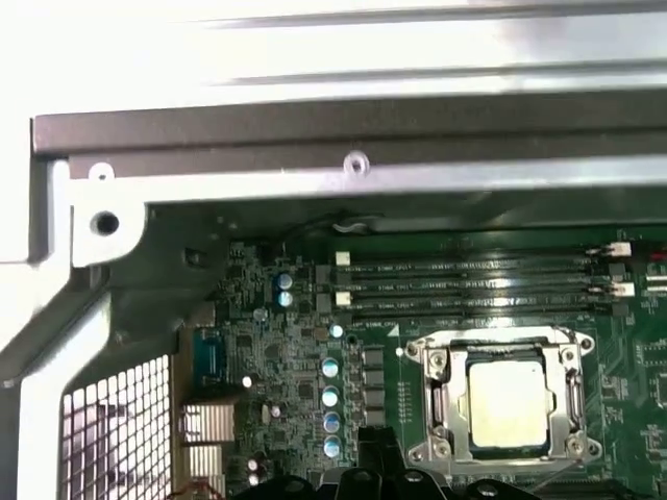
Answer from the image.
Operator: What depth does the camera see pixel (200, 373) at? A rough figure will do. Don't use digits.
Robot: Twenty-one centimetres.
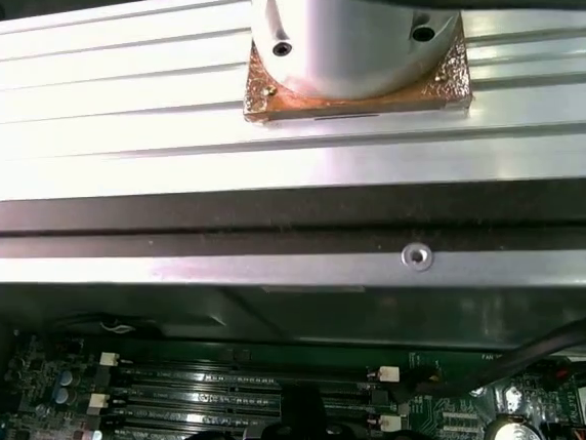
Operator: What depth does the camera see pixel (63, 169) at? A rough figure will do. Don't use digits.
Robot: Thirty-one centimetres.
